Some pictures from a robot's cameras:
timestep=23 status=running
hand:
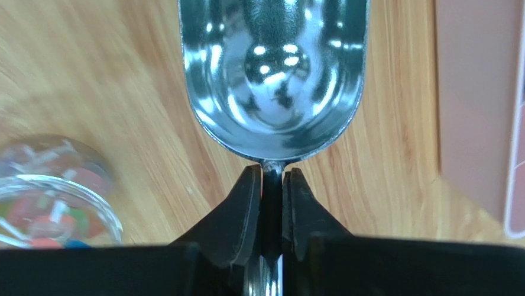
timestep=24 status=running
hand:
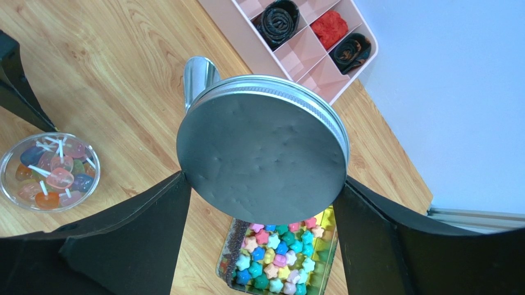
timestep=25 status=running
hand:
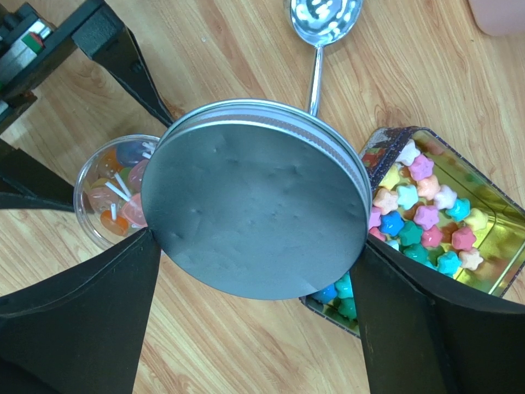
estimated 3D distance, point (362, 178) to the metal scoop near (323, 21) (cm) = 19.5
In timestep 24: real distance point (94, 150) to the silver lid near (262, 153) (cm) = 30.5
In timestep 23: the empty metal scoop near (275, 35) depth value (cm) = 11.6
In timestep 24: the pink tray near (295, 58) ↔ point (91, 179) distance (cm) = 39.4
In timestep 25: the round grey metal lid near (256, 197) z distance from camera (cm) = 11.8
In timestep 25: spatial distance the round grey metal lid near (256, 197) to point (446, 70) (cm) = 29.8
